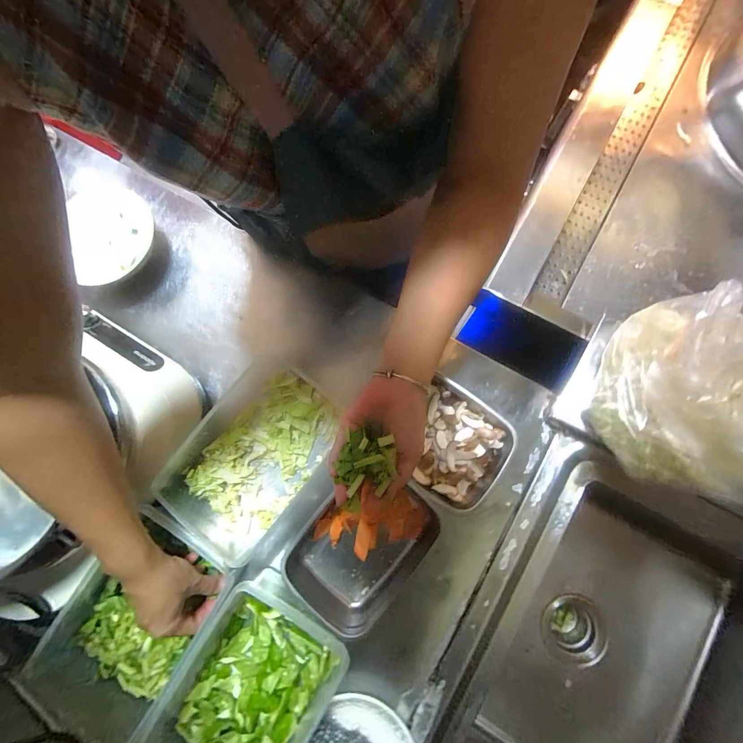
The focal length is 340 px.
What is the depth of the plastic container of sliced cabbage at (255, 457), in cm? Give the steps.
Endpoints: (307, 379), (183, 541)
Real size ≈ 26.8 cm
Size in the image = √((307 - 183)² + (541 - 379)²) = 204 px
Distance = focal length × real size / size in the image = 340 × 26.8 / 204 = 44.7 cm
